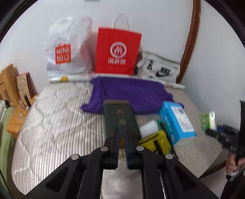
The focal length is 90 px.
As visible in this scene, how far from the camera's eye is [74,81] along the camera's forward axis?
0.413 meters

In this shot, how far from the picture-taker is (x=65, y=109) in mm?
289

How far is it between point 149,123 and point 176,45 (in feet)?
2.359

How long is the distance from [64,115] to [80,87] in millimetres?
175

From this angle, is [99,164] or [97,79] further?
[97,79]

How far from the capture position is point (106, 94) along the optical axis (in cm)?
37.6

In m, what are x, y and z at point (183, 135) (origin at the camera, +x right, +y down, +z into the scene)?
(0.177, 0.084, 0.216)

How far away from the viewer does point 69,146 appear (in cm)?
20.1

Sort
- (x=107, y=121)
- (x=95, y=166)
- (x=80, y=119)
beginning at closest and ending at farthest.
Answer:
1. (x=95, y=166)
2. (x=107, y=121)
3. (x=80, y=119)

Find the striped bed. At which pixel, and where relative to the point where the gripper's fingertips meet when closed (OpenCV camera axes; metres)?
(58, 122), offset (-0.196, 0.017, 0.115)

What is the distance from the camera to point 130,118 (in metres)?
0.229

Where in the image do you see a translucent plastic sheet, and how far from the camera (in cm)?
[121,181], 16.5 cm

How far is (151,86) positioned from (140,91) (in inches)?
3.47

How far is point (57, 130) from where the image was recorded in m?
0.227

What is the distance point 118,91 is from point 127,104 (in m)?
0.153

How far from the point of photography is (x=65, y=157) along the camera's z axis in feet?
0.584

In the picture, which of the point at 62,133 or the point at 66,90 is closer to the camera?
the point at 62,133

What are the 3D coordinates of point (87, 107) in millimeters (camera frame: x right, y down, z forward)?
(-103, 4, 280)

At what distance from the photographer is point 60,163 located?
0.528 ft

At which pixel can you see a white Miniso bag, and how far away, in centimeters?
(67, 50), 31.5 centimeters
